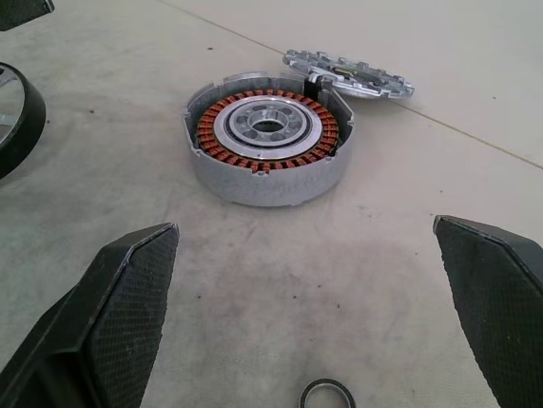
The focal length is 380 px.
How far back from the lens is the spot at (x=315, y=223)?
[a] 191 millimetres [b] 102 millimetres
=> a
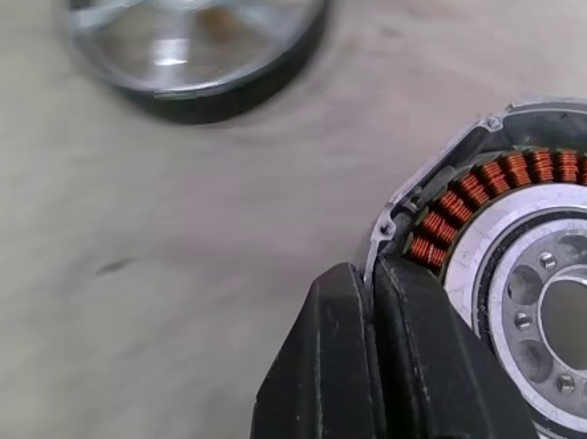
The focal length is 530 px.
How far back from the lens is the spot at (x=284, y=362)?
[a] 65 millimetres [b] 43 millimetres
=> a
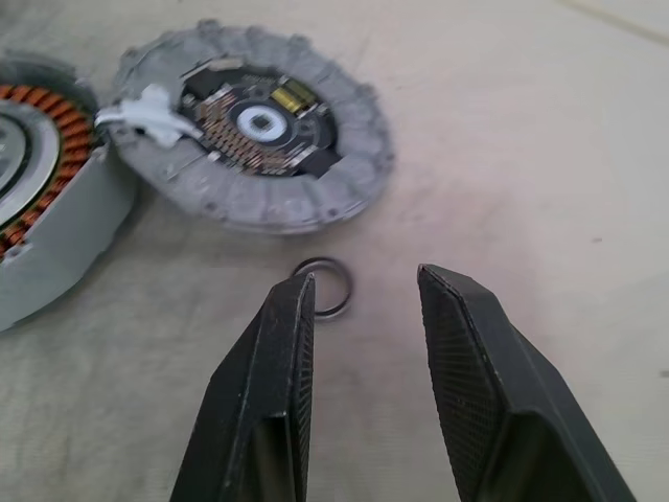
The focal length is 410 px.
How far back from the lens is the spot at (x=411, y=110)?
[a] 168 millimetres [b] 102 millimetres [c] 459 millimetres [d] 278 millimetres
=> a
